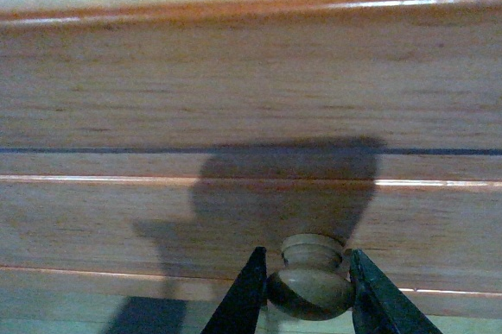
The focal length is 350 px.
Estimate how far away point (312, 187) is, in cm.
8.4
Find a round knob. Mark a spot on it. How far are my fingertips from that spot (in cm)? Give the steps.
Where the fingertips would meet: pixel (306, 262), depth ~ 10.2 cm
Round knob: pixel (310, 292), depth ~ 8.8 cm
Forward = object depth - fingertip depth = 8.8 - 10.2 = -1.4 cm
Right of the fingertips ~ 0.0 cm
Down from the fingertips ~ 0.5 cm
Straight-line distance = sqrt(forward**2 + right**2 + down**2) = sqrt((-1.4)**2 + 0.0**2 + 0.5**2) = 1.5 cm
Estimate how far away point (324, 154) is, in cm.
7.4
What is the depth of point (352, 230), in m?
0.10
